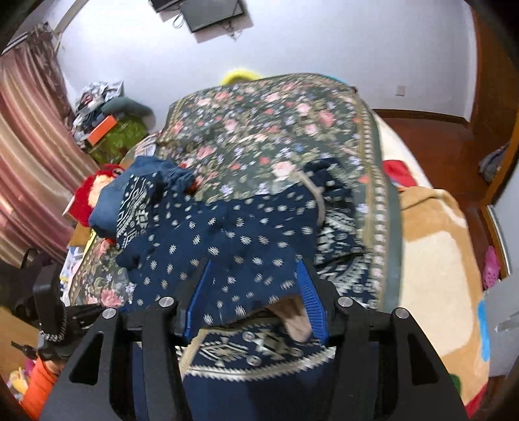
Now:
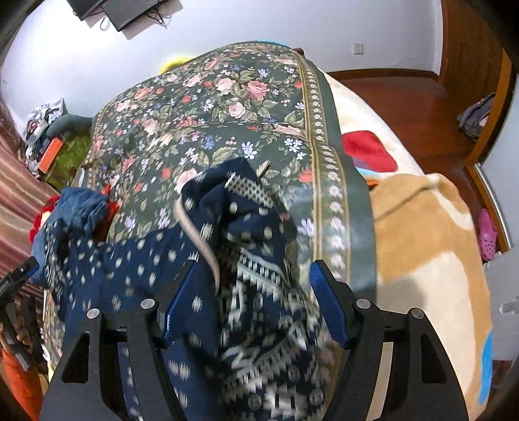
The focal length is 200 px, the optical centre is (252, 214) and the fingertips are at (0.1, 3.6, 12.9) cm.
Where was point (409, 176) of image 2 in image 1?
[423, 188]
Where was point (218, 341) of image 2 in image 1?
[314, 261]
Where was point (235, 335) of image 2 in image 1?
[325, 258]
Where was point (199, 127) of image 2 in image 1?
[288, 135]
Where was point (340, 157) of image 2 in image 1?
[383, 173]
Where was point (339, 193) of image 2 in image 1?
[383, 191]
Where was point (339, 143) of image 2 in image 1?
[381, 166]
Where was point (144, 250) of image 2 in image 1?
[252, 205]
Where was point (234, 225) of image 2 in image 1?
[330, 193]
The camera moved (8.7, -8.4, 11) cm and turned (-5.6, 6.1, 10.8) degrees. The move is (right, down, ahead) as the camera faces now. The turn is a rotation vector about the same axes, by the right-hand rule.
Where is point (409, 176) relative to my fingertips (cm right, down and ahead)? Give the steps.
In image 1: (423, 188)
Lens distortion: too large to triangulate
Estimated depth ≈ 16.7 cm
Right of the camera ≈ 17.2 cm
Down from the camera ≈ -4.1 cm
Offset = (right, down, depth) − fingertips = (17.2, -4.1, 16.7) − (0.1, 3.6, 12.9) = (17.1, -7.7, 3.8) cm
Between the fingers? no
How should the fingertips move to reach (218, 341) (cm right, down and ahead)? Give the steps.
In image 1: (314, 261)
Lens distortion: too large to triangulate
Estimated depth ≈ 14.0 cm
Right of the camera ≈ -2.9 cm
Down from the camera ≈ 10.7 cm
Offset = (right, down, depth) − fingertips = (-2.9, 10.7, 14.0) − (0.1, 3.6, 12.9) = (-3.0, 7.1, 1.1) cm
Between the fingers? no
